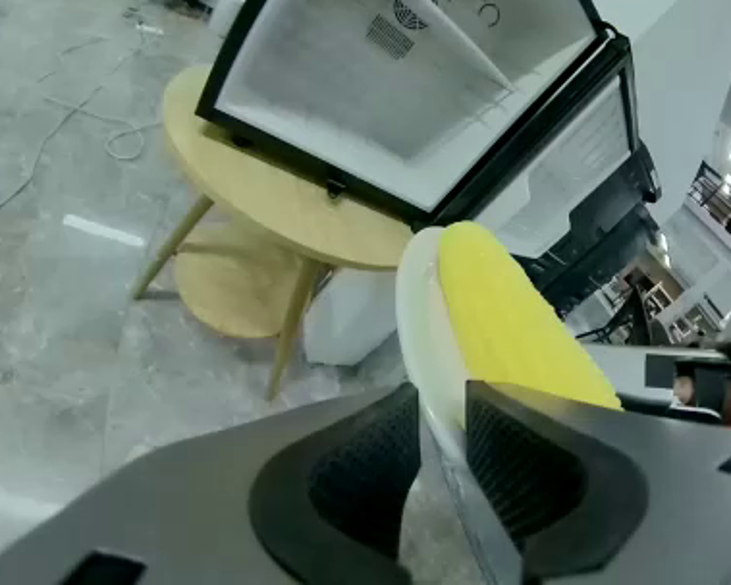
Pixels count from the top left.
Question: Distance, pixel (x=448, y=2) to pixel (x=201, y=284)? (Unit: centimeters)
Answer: 82.1 cm.

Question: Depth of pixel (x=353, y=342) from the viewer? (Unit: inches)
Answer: 39.9 in.

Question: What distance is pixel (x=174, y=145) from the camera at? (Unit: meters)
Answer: 0.316 m.

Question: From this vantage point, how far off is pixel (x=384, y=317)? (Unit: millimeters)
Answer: 903 mm.

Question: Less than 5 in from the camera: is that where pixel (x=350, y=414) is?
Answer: Yes.

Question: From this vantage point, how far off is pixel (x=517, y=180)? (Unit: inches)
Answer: 16.3 in.

